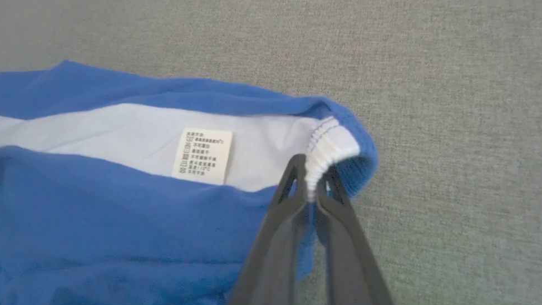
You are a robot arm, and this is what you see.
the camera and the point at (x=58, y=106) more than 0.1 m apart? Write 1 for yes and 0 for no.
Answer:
1
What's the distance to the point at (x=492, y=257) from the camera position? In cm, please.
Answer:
10.1 cm
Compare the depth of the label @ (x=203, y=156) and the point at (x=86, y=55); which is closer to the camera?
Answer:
the label @ (x=203, y=156)
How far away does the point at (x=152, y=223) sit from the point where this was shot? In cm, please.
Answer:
13.4 cm
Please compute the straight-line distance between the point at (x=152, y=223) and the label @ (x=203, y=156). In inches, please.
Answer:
1.5 in
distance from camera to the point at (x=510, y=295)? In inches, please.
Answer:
3.8 in
